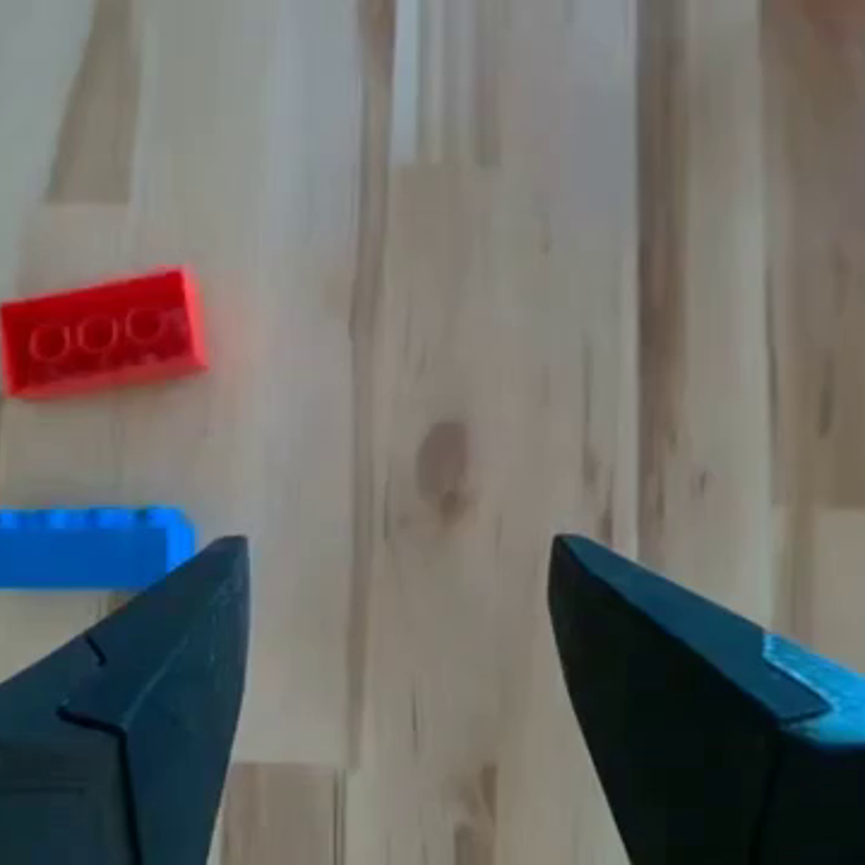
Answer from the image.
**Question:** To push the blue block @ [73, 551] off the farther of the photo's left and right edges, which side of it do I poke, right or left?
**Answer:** left

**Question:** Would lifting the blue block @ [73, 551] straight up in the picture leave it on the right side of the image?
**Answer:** no

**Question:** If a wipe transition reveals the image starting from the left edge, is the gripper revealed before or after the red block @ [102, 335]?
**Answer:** after

